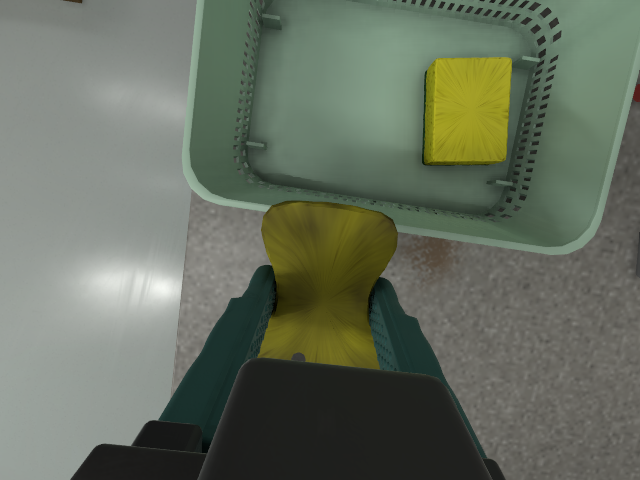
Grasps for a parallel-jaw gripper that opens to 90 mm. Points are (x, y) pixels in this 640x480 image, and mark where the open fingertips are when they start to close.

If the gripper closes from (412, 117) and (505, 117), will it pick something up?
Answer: Yes

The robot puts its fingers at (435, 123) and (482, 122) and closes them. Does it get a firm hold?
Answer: No

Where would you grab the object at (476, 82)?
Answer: [[413, 126], [497, 164]]

